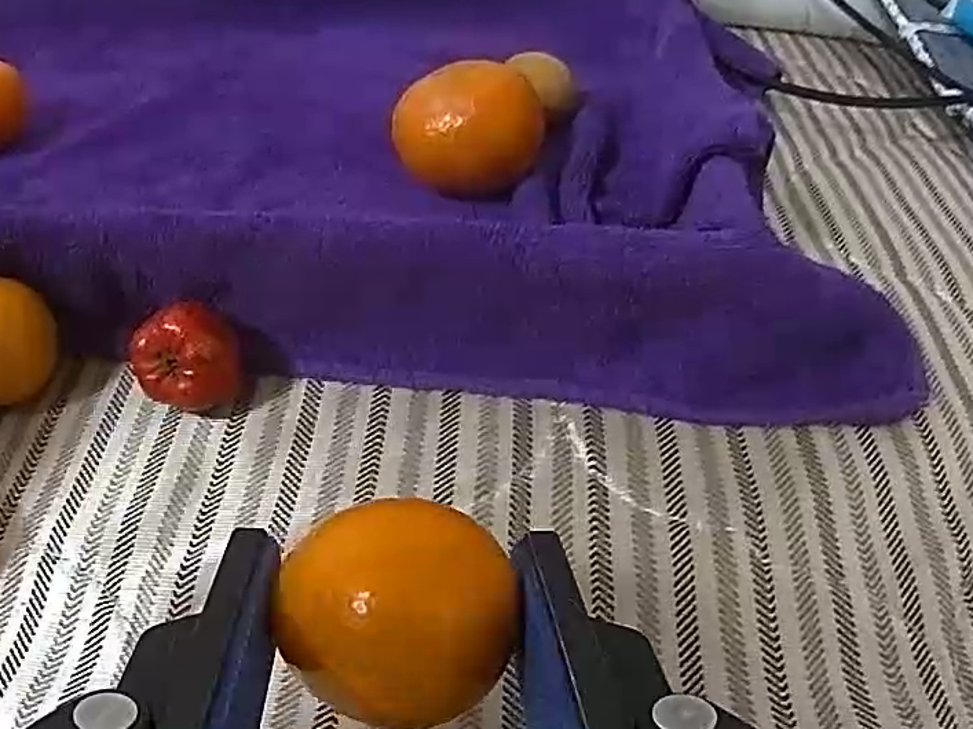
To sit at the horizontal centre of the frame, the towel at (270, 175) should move right.
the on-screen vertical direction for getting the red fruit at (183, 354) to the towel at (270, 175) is up
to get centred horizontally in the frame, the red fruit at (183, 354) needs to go right.
